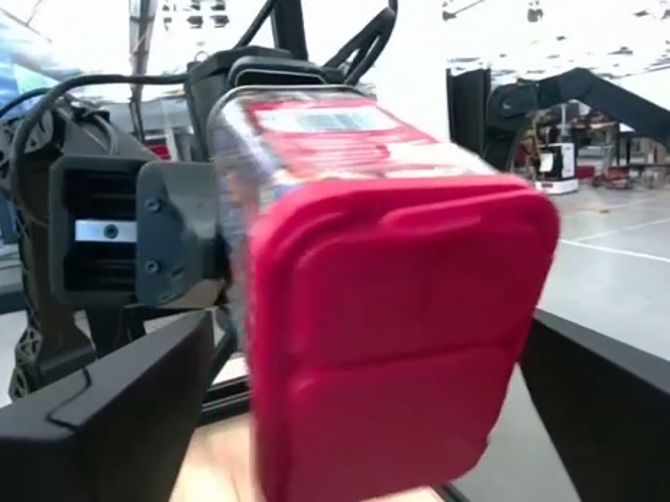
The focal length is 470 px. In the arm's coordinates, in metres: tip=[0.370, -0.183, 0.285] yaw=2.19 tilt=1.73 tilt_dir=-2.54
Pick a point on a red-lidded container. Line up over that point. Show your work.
Red-lidded container: pixel (394, 240)
Spot straight below the gripper: (365, 327)
Offset right in the image ≈ 0.002 m
Offset up in the image ≈ -0.044 m (as if seen from straight overhead; perspective puts the point's pixel above the landing spot)
Image right, in the arm's axes = (cos(yaw), sin(yaw)) = (cos(2.19), sin(2.19)) = (-0.580, 0.814)
Image up, in the arm's axes = (-sin(yaw), cos(yaw)) = (-0.814, -0.580)
Move = offset right × image right + offset up × image up = 0.002 × (-0.580, 0.814) + (-0.044) × (-0.814, -0.580) = (0.035, 0.027) m
Goal = tip + move = (0.370, -0.183) + (0.035, 0.027) = (0.405, -0.156) m
Length of the move = √(0.035² + 0.027²) = 0.044 m
Lined up before moving (within 0.02 m)? 0.044 ≥ 0.02, so no
